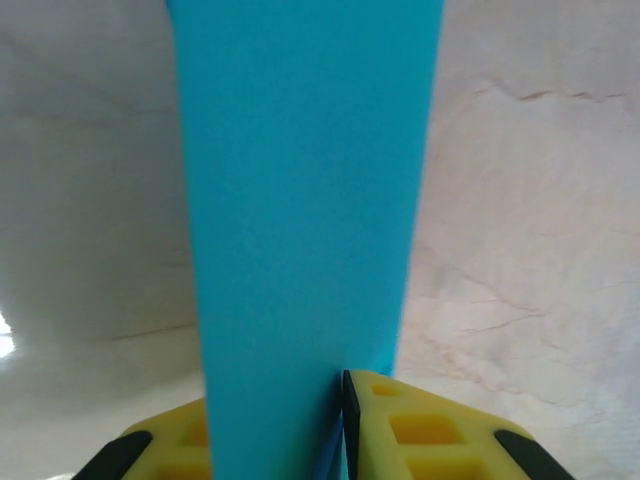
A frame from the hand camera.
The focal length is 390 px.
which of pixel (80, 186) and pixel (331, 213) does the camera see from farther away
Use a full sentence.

Of pixel (80, 186) and pixel (331, 213), the one with the larger depth is pixel (331, 213).

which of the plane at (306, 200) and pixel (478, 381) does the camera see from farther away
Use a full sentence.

Of the plane at (306, 200) and pixel (478, 381), the one with the larger depth is pixel (478, 381).

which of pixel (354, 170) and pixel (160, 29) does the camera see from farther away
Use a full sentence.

Of pixel (354, 170) and pixel (160, 29), the one with the larger depth is pixel (354, 170).

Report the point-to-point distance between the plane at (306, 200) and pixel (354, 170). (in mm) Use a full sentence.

The distance from the plane at (306, 200) to pixel (354, 170) is 15 millimetres.

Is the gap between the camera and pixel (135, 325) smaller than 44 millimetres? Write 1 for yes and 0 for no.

0

